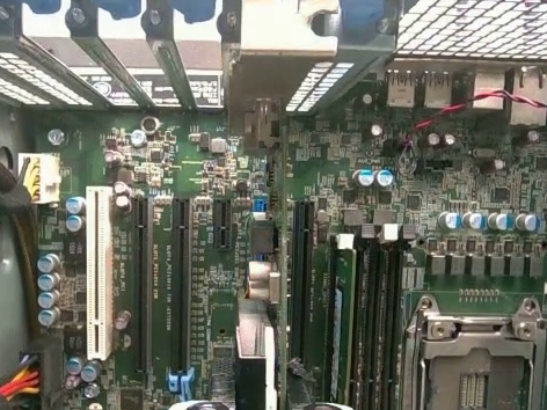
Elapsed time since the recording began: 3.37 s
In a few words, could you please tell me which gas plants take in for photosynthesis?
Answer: Carbon dioxide
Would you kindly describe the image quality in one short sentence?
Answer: The picture is well lit but a little soft, so the small printed text is hard to read.
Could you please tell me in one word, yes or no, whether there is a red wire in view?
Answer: Yes
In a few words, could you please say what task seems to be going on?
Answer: Working on a computer's internal parts
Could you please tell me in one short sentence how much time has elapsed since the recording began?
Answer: 3.37 s have elapsed since the recording began.
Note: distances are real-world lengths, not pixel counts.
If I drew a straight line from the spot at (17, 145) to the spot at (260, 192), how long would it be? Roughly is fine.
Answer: Looks like 123mm.
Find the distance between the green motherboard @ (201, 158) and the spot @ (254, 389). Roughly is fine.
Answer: Somewhere around 139mm.
